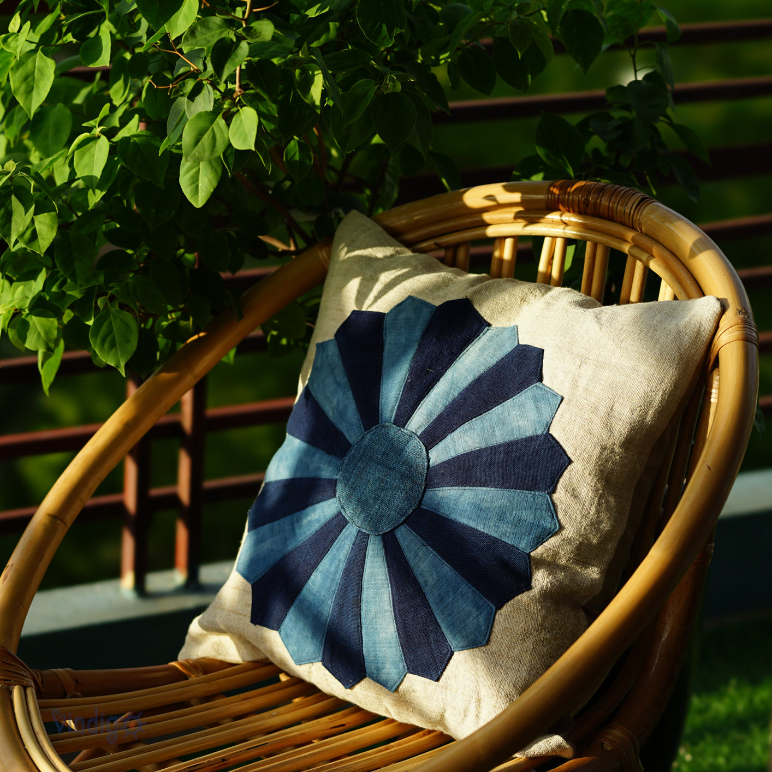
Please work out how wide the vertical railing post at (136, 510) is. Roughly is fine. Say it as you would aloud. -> Four centimetres
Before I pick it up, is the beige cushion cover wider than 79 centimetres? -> No
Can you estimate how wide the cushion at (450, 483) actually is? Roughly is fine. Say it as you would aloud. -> Forty-five centimetres
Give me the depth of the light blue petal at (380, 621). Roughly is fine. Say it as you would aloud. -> One hundred eighteen centimetres
